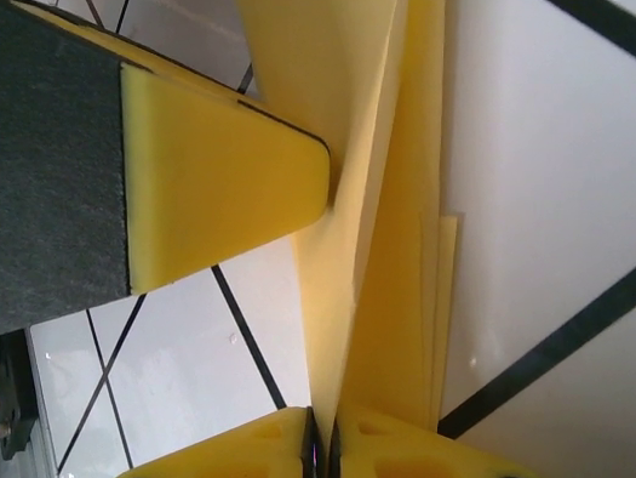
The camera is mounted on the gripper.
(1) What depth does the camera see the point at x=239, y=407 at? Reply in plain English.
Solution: The distance between the camera and the point at x=239, y=407 comes out to 13.1 cm.
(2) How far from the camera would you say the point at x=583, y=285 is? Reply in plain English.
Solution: The depth of the point at x=583, y=285 is 6.9 cm.
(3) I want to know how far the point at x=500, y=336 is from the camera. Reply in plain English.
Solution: Relative to the camera, the point at x=500, y=336 sits at a depth of 7.7 cm.
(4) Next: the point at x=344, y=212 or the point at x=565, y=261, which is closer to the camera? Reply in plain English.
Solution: Of the point at x=344, y=212 and the point at x=565, y=261, the one in front from the camera's view is the point at x=565, y=261.
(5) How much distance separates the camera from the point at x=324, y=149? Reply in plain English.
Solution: The distance between the lens and the point at x=324, y=149 is 9.4 cm.
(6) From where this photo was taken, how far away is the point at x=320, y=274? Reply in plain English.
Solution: Along the camera's viewing axis, the point at x=320, y=274 is 10.1 cm out.
